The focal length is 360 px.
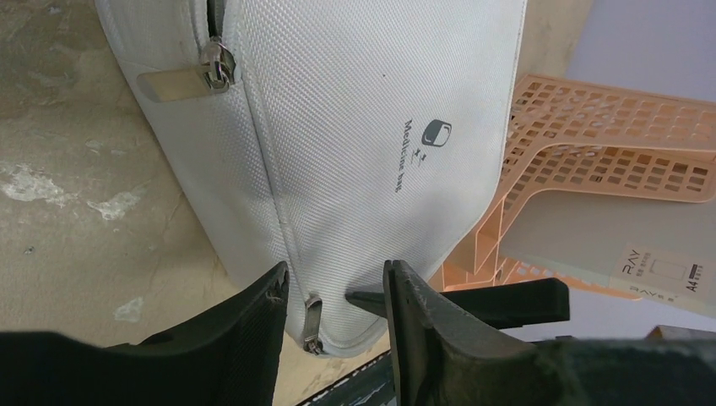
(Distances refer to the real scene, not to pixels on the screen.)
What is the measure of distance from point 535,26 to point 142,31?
1.821 feet

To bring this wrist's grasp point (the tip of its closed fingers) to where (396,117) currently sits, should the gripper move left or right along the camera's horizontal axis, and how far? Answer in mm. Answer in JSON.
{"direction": "right", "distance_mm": 26}

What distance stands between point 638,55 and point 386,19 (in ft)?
2.63

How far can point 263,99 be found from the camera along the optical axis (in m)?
0.14

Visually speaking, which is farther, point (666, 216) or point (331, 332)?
point (666, 216)

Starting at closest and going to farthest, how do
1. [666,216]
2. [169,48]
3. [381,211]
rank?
1. [169,48]
2. [381,211]
3. [666,216]

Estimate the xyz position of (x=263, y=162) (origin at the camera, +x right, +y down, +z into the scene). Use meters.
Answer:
(-0.042, -0.018, 0.151)

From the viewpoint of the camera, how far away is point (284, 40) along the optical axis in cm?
13.2

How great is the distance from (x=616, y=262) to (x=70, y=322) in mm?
505

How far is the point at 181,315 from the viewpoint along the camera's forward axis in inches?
9.62

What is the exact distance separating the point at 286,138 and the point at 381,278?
13.2 cm

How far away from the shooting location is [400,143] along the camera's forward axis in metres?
0.21

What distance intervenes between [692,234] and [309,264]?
0.47m

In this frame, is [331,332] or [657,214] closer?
[331,332]

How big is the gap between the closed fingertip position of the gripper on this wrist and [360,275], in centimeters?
8.3

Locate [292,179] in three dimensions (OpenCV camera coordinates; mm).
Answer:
(-31, -12, 161)

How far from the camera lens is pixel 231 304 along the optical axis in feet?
0.32

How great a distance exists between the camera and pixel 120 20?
0.482 ft

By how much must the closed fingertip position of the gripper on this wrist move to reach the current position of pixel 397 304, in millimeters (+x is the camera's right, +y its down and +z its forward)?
(20, 9, -21)

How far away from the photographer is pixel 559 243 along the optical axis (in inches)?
18.28

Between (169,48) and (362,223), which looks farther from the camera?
(362,223)

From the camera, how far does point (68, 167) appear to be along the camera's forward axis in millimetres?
167

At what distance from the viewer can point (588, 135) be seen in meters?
0.45

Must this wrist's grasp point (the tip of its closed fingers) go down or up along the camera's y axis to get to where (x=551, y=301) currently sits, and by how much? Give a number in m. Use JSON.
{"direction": "down", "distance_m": 0.025}

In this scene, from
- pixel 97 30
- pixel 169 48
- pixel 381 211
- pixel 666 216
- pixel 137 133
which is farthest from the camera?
pixel 666 216

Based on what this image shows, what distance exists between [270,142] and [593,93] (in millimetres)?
528

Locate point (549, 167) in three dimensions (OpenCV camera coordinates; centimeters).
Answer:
(27.6, -5.9, 53.5)
